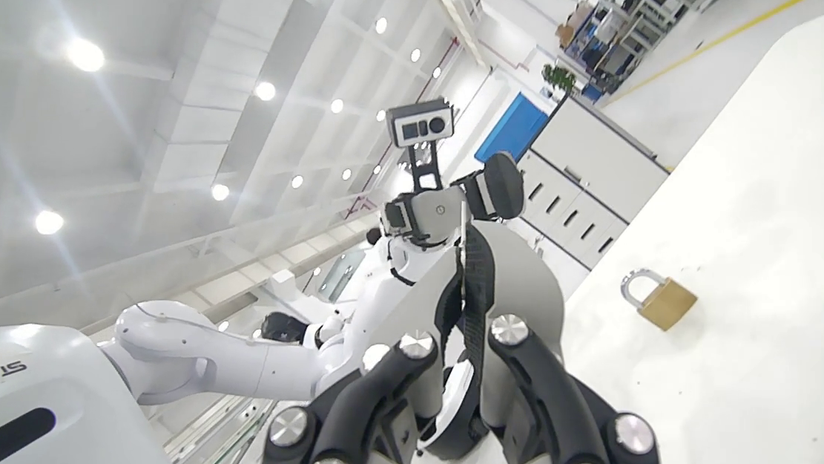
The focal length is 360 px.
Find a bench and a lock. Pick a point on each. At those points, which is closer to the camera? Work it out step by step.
Bench: at (819, 169), depth ≈ 27.7 cm
Lock: at (664, 303), depth ≈ 32.8 cm
Comparison: 27.7 < 32.8
Closer to the camera: bench
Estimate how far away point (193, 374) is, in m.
0.481
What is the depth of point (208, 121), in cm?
342.1
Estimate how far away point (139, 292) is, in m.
3.964
